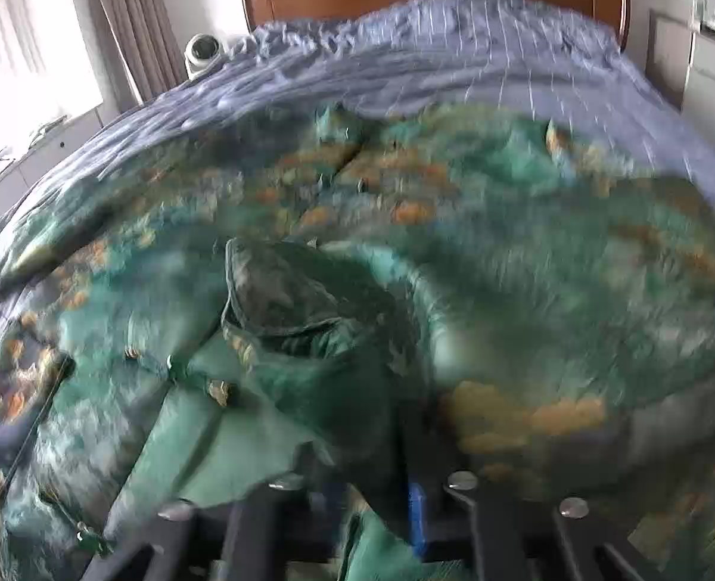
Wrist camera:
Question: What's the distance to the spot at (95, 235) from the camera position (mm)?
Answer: About 307mm from the camera.

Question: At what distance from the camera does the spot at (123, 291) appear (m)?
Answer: It's roughly 0.222m from the lens.

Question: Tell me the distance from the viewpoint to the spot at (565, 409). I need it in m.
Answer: 0.100m or so.

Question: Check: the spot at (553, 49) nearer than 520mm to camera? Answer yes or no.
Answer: no

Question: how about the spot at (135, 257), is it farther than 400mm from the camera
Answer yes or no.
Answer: no

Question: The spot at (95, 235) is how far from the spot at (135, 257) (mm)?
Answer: It comes to 116mm.

